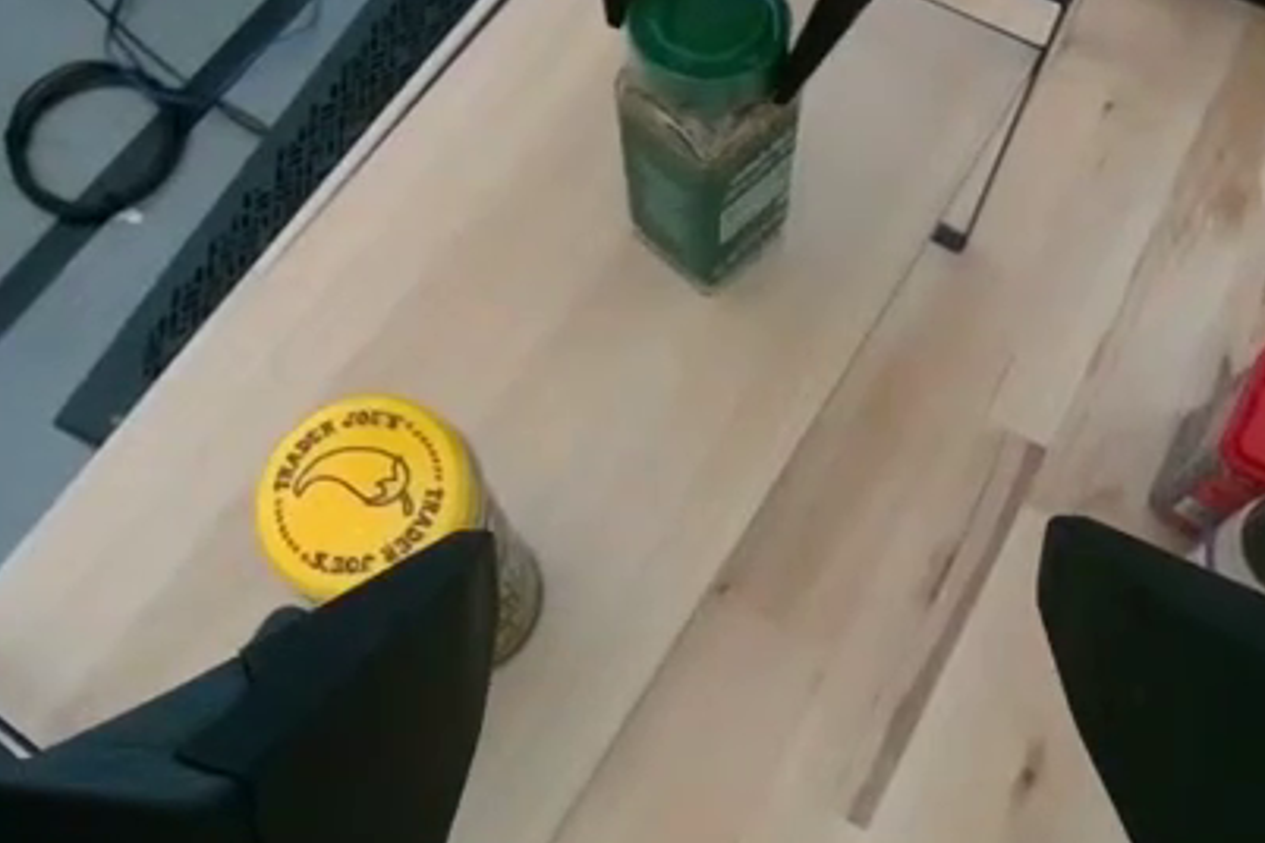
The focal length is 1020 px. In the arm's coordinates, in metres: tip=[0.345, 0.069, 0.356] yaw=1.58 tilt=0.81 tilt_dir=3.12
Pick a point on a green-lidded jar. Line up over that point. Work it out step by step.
Green-lidded jar: pixel (709, 111)
Spot straight below the gripper: (683, 827)
Offset right in the image ≈ 0.002 m
Offset up in the image ≈ 0.167 m
Image right, in the arm's axes = (cos(yaw), sin(yaw)) = (cos(1.58), sin(1.58)) = (-0.009, 1.000)
Image up, in the arm's axes = (-sin(yaw), cos(yaw)) = (-1.000, -0.009)
Move = offset right × image right + offset up × image up = 0.002 × (-0.009, 1.000) + 0.167 × (-1.000, -0.009) = (-0.167, 0.000) m
New position = tip + move = (0.345, 0.069) + (-0.167, 0.000) = (0.178, 0.069) m
Length of the move = √((-0.167)² + 0.000²) = 0.167 m
Lined up already (within 0.02 m)? 0.167 ≥ 0.02, so no
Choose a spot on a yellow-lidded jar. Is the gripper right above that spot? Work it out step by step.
Yellow-lidded jar: pixel (382, 526)
Spot straight below the gripper: (683, 827)
Offset right in the image ≈ -0.071 m
Offset up in the image ≈ 0.043 m
Image right, in the arm's axes = (cos(yaw), sin(yaw)) = (cos(1.58), sin(1.58)) = (-0.009, 1.000)
Image up, in the arm's axes = (-sin(yaw), cos(yaw)) = (-1.000, -0.009)
Move = offset right × image right + offset up × image up = -0.071 × (-0.009, 1.000) + 0.043 × (-1.000, -0.009) = (-0.042, -0.071) m
New position = tip + move = (0.345, 0.069) + (-0.042, -0.071) = (0.303, -0.002) m
Length of the move = √((-0.042)² + (-0.071)²) = 0.082 m
Lined up (within 0.02 m)? 0.082 ≥ 0.02, so no
